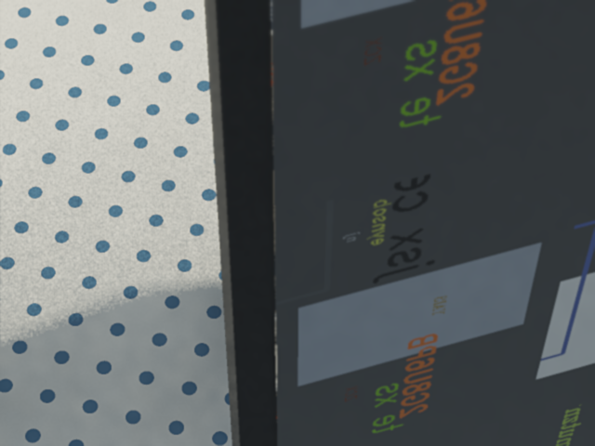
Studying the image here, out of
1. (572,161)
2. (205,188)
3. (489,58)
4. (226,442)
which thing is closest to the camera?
(489,58)

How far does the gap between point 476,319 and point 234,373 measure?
0.06 metres

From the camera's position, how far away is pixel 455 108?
0.34m

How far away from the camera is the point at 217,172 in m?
0.35

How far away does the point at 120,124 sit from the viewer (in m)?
0.76

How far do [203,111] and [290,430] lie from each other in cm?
34.4

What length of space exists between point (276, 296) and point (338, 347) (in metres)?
0.03

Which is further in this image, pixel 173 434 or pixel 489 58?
pixel 173 434

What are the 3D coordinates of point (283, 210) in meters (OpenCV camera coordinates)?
(-0.003, -0.002, 0.353)

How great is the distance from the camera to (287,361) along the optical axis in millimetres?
408

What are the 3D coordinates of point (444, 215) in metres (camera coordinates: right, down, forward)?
(0.029, -0.002, 0.374)

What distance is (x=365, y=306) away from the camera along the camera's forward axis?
397 millimetres

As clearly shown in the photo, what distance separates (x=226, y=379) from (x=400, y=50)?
0.40 m

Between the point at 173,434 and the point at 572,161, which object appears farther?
the point at 173,434

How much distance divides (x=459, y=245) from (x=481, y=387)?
0.07 metres

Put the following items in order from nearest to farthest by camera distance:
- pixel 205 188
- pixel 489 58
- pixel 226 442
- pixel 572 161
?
1. pixel 489 58
2. pixel 572 161
3. pixel 226 442
4. pixel 205 188

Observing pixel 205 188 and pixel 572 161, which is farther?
pixel 205 188

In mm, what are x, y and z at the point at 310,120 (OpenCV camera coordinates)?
(2, -18, 330)

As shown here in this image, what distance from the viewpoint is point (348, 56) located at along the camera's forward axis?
0.32m

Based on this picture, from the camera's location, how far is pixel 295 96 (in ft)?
1.06

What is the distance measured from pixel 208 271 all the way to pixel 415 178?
377 millimetres

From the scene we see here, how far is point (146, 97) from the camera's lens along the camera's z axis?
77.2 cm

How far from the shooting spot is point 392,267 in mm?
385
